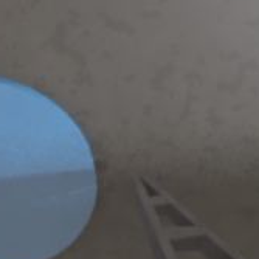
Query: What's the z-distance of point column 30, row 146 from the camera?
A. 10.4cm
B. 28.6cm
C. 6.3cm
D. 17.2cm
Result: A
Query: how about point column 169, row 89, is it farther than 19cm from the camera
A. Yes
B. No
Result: B
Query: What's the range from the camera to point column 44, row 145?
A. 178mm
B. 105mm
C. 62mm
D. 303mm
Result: B
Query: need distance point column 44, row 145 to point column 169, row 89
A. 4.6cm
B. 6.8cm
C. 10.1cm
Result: A
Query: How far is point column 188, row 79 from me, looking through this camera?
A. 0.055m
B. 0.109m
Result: B
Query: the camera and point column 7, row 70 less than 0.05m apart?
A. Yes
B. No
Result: B
